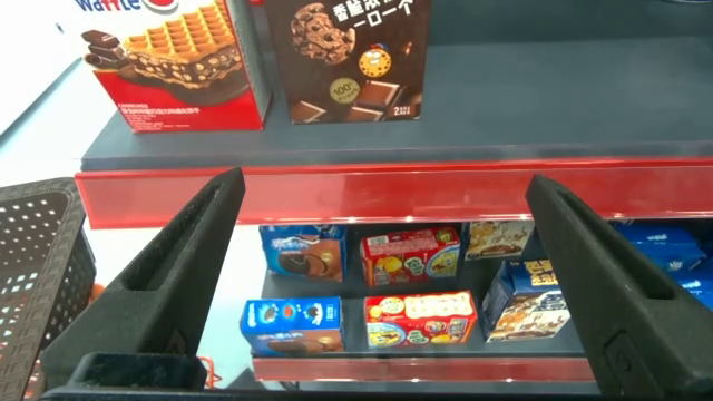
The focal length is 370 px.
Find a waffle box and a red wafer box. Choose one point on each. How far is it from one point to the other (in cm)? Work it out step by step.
Waffle box: at (350, 42), depth ≈ 19.9 cm
Red wafer box: at (429, 318), depth ≈ 45.6 cm
Offset across the image ≈ 24.9 cm
Depth offset = 45.6 - 19.9 = 25.7 cm
Total distance = √(offset across the image² + depth offset²) = √(24.9² + 25.7²) = 35.8 cm
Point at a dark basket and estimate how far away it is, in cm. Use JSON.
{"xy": [38, 296], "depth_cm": 22.7}
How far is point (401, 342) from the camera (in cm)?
49.1
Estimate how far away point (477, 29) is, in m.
0.310
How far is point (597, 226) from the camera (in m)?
0.097
